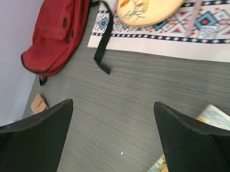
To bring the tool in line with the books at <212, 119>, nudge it right.
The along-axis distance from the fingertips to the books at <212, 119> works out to 1.3 cm.
